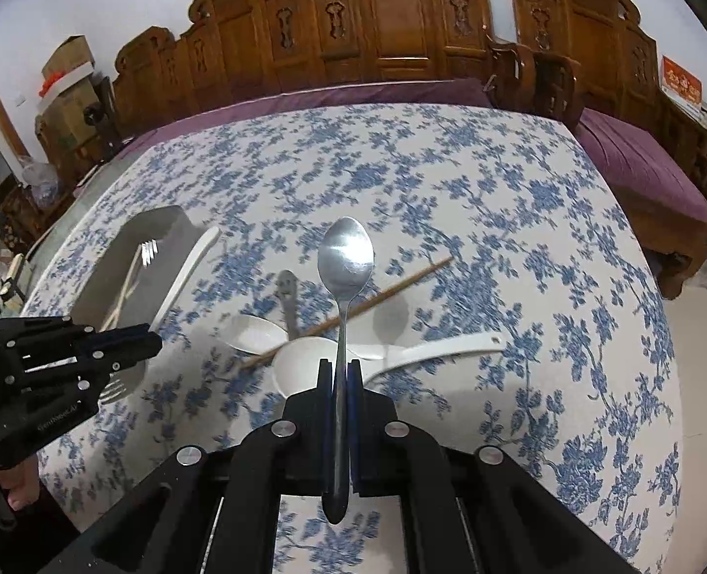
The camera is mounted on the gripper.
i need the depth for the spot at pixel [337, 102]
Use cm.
around 87.1 centimetres
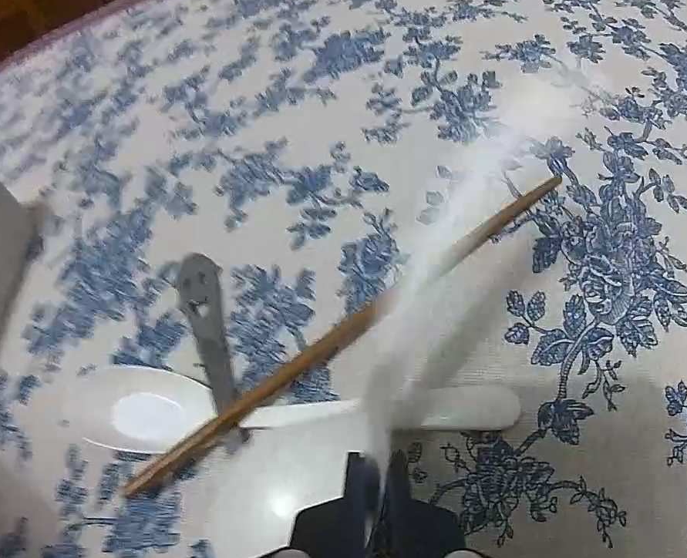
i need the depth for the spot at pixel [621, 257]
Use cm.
around 16.0 centimetres
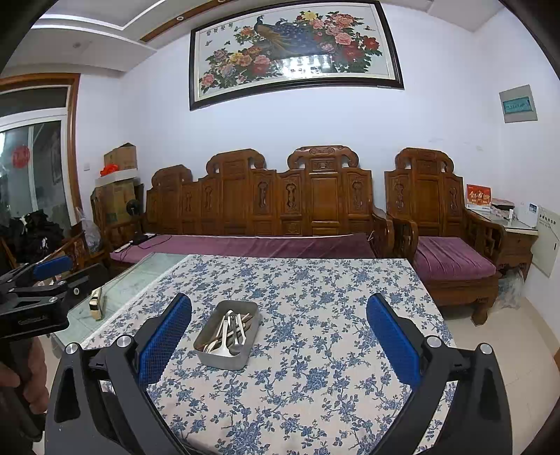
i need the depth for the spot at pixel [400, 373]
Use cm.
around 6.7 centimetres
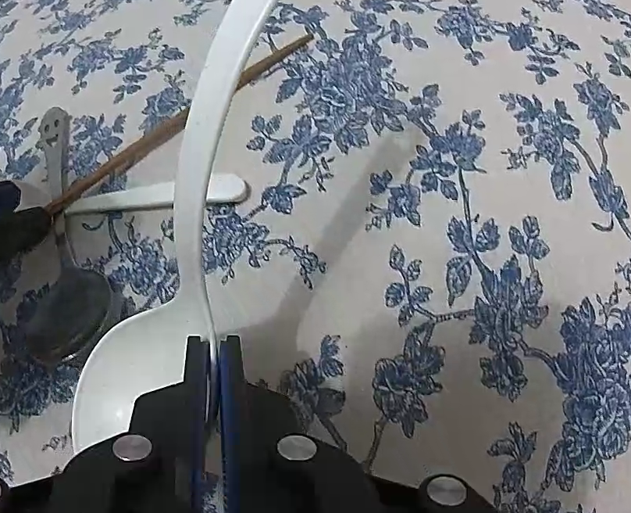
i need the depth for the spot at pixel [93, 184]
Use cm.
around 21.6 centimetres
